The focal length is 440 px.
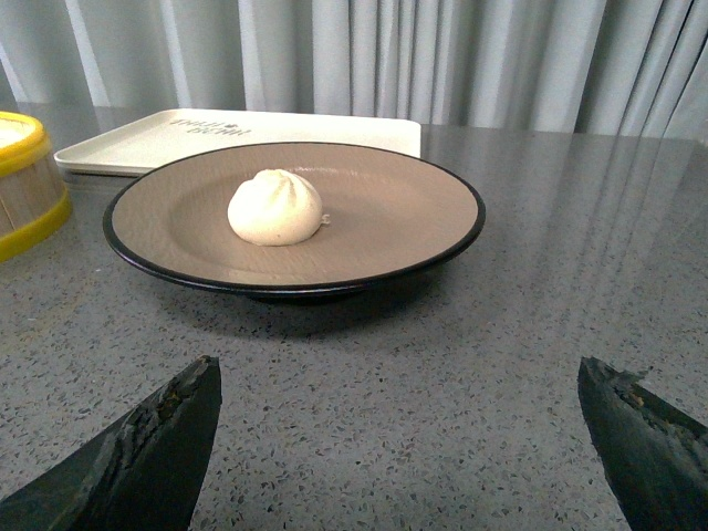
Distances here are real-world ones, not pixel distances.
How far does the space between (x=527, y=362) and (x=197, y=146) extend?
0.48 metres

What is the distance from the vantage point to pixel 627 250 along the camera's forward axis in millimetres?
325

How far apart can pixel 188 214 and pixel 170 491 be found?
0.742 feet

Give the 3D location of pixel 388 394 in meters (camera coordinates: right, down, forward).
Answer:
(0.015, 0.055, 0.196)

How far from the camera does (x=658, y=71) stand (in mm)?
591

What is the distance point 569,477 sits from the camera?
0.16 meters

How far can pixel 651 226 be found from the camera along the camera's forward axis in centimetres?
36.4

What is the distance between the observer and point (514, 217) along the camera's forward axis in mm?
373

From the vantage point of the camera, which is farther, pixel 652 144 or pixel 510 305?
pixel 652 144

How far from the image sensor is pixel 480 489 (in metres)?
0.16

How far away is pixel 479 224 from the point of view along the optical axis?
0.779 feet

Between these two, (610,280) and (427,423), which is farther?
(610,280)

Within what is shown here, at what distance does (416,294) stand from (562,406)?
0.335 feet

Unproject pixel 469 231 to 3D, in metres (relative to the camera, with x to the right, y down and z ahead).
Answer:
(0.060, -0.020, 0.229)

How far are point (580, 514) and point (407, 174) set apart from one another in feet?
0.78

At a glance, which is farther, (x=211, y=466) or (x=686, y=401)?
(x=686, y=401)

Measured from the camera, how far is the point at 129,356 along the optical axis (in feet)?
0.70

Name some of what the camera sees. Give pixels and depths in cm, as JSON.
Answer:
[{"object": "flat cream tray", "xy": [144, 138], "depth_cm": 57.9}, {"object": "black-rimmed plate", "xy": [387, 210], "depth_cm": 30.9}, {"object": "cream-white pleated bun", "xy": [276, 207], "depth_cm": 25.1}]
